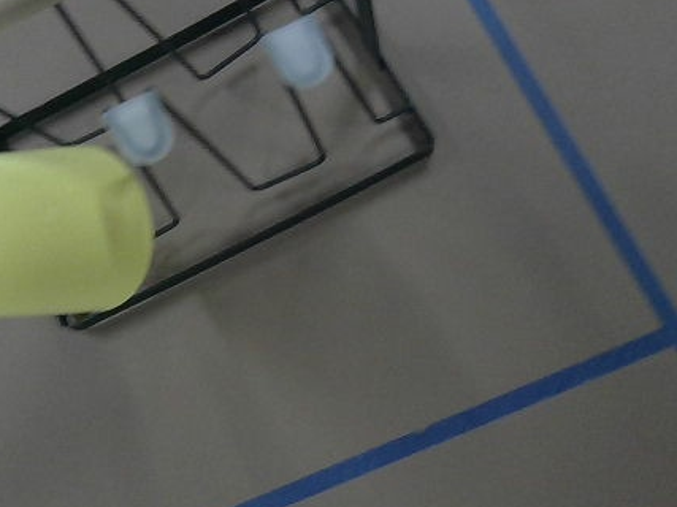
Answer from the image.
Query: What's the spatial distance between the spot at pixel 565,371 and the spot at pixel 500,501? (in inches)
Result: 2.8 inches
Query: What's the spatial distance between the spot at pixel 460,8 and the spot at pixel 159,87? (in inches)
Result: 7.0 inches
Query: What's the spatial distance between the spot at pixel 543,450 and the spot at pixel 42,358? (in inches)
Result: 10.5 inches
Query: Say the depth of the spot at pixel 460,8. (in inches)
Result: 16.5 inches
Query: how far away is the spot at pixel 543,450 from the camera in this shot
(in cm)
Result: 36.7 centimetres
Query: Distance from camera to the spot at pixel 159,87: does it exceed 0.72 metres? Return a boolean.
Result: False
